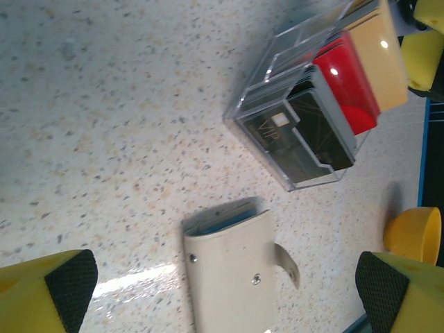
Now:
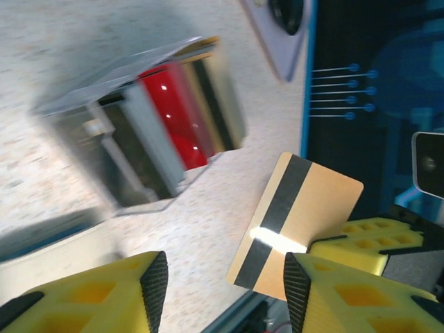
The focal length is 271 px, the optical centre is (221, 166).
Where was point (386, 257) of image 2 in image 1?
out of view
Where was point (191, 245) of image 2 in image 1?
[324, 248]
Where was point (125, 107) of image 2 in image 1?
[315, 94]
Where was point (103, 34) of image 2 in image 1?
[270, 34]
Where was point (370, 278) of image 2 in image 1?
on the gripper
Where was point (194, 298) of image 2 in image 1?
[324, 305]
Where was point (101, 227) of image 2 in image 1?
[267, 215]
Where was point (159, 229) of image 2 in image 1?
[301, 227]
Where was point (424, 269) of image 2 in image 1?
out of view
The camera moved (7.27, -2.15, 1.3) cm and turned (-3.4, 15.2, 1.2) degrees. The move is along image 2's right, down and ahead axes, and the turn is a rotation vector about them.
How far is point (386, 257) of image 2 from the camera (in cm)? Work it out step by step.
Same point in image 1: out of view, so can't triangulate
Depth by eye ≈ 13.8 cm
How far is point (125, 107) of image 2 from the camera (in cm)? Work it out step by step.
Same point in image 1: (315, 94)
Lens distortion: small
Without the rotation = (315, 94) rotated by (3.4, -15.2, -1.2) degrees = (239, 80)
Parallax in x = 239 − 125 = 114 px
Pixels from centre = 239 − 221 = 18 px
Depth = (focal length × move right − pixels from centre × move ahead) ÷ parallax = (271 × 7.27 − 18 × 1.3) ÷ 114 = (1970.17 − 23.4) ÷ 114 = 1946.77 ÷ 114 = 17.1 cm
